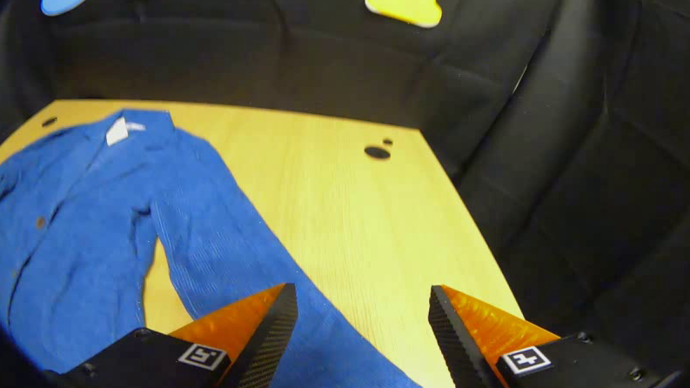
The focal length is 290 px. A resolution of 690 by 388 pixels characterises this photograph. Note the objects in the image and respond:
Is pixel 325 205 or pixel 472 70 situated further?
pixel 472 70

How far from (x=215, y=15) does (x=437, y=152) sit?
2.186ft

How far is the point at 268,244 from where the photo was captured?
0.301m

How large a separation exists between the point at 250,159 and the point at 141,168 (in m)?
0.183

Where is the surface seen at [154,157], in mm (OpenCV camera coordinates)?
(-305, -62, 368)

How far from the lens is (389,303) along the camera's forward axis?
271mm

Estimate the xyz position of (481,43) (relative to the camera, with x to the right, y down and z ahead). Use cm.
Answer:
(29.3, -36.4, 46.5)

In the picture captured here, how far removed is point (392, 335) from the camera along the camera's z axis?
0.240 m

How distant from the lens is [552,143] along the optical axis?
19.27 inches

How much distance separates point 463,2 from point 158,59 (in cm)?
67.1

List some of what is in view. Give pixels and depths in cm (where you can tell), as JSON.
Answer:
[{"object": "yellow wooden table", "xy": [350, 215], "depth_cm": 37.5}, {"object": "blue button-up garment", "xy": [80, 224]}]

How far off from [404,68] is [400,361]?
1.900 feet

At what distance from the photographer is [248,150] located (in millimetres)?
463

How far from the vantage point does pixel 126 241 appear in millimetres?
234

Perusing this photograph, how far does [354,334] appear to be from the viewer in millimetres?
231

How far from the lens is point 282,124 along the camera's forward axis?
0.562 m

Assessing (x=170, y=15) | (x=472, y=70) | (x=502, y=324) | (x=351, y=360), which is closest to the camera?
(x=502, y=324)

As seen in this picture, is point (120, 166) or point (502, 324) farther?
point (120, 166)
